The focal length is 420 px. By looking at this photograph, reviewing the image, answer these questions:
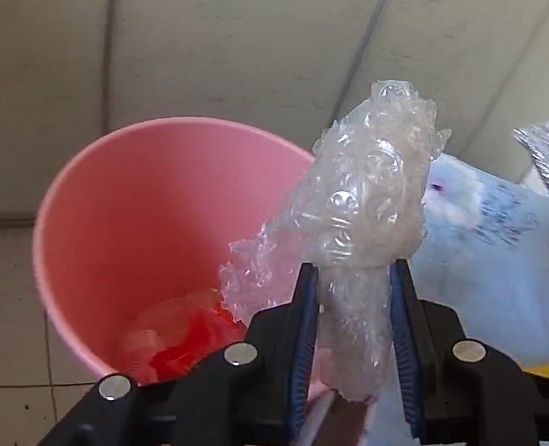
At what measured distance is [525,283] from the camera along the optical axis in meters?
0.295

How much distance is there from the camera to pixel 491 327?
260mm

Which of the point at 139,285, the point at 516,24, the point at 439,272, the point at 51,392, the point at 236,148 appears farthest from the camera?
the point at 516,24

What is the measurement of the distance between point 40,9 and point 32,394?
546mm

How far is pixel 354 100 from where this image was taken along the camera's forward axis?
2.292 feet

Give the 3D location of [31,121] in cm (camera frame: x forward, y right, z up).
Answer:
(54.5, -37.6, 13.6)

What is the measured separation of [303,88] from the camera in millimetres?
648

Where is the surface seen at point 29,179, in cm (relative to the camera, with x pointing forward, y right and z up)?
(62.4, -42.3, 5.8)

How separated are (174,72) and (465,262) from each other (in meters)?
0.465

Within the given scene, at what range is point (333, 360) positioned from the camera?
0.124 m

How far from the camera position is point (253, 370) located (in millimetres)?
78

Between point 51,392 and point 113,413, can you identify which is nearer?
point 113,413

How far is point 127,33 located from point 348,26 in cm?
32.6

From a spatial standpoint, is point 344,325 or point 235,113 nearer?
point 344,325

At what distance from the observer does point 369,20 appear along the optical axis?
0.573 metres

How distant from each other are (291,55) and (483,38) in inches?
14.90

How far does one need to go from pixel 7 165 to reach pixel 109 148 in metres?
0.458

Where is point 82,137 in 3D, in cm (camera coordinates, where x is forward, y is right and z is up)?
(59.9, -30.6, 12.1)

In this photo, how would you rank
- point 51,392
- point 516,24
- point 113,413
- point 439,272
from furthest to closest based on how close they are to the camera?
point 516,24 → point 51,392 → point 439,272 → point 113,413

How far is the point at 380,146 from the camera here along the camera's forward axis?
0.117m

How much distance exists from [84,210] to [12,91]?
37.8 centimetres

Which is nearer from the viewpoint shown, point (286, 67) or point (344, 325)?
point (344, 325)

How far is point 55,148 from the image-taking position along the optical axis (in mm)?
596
